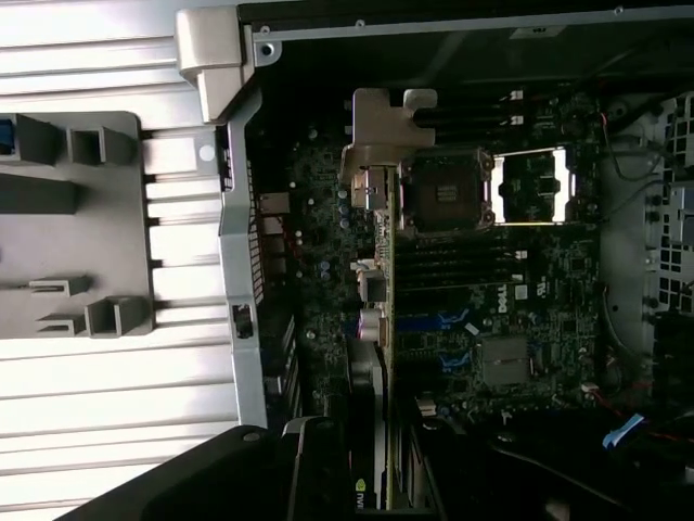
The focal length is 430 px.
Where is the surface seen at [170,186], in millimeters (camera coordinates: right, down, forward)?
(-162, -74, 393)

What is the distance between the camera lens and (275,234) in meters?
0.364

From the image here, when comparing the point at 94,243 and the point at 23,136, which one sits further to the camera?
the point at 94,243

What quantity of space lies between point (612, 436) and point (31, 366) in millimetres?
520

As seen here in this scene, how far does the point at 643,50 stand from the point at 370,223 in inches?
9.21

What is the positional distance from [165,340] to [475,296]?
0.298 meters

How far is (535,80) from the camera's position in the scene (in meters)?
0.365

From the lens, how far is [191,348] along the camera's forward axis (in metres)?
0.413

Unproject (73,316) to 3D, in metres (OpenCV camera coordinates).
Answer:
(-0.252, 0.047, 0.391)

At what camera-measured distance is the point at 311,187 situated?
1.242ft

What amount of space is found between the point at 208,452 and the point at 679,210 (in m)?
0.361

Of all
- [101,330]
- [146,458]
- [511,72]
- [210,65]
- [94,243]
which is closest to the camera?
[210,65]

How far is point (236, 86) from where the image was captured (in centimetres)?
22.6

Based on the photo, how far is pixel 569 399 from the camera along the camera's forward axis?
0.412m

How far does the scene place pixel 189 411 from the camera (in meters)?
0.421

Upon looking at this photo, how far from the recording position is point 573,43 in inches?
11.33
